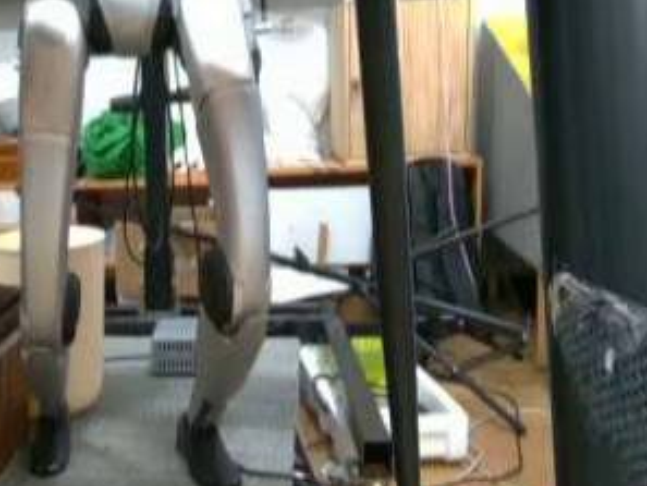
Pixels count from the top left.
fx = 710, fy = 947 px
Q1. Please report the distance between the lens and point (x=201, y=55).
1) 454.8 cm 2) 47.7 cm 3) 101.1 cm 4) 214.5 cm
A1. 3)

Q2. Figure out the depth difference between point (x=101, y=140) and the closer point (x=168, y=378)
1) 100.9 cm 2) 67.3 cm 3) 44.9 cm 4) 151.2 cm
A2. 2)

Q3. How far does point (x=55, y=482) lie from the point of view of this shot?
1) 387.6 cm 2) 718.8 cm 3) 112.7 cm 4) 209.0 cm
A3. 3)

